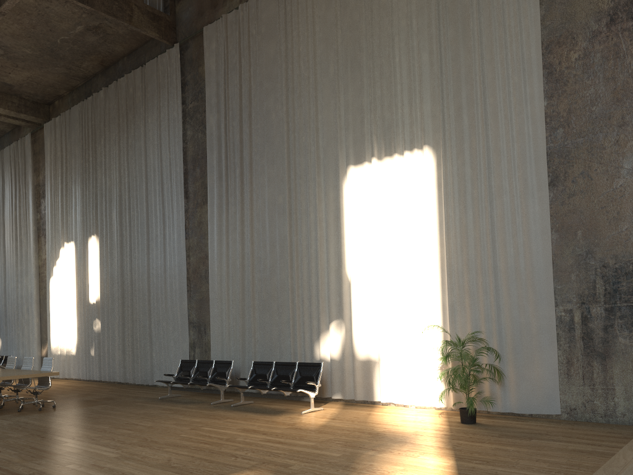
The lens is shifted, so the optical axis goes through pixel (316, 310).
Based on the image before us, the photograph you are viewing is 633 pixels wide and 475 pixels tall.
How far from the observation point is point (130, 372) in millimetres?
15048

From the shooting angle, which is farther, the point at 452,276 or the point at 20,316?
the point at 20,316

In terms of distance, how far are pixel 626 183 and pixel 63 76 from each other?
16.0 meters

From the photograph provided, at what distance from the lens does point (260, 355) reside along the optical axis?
1171 cm

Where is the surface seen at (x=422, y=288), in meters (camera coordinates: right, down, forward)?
(1.79, -0.38, 9.16)

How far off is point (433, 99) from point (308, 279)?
4002mm

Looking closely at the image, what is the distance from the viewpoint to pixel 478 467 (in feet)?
17.9

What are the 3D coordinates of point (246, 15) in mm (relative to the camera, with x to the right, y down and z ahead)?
(-1545, -6513, 11966)

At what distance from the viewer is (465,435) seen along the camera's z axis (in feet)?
23.1

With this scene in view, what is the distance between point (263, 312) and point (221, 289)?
1502 millimetres

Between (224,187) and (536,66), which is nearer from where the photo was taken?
(536,66)

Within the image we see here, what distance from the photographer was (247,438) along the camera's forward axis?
7.27 metres

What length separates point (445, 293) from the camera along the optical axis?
8.92 meters

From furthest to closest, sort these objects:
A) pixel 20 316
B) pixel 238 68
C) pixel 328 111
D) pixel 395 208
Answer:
1. pixel 20 316
2. pixel 238 68
3. pixel 328 111
4. pixel 395 208

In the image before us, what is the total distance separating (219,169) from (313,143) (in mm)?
2858

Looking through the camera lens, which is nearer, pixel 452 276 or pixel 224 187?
pixel 452 276

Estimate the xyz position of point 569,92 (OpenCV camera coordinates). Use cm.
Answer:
(364, -314, 782)

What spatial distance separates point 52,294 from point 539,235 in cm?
1581

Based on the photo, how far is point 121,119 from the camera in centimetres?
1538

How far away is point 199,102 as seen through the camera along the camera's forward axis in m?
13.3

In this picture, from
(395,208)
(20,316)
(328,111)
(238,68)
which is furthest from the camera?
(20,316)

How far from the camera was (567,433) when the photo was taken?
695 centimetres

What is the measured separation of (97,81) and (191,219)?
6.61 metres
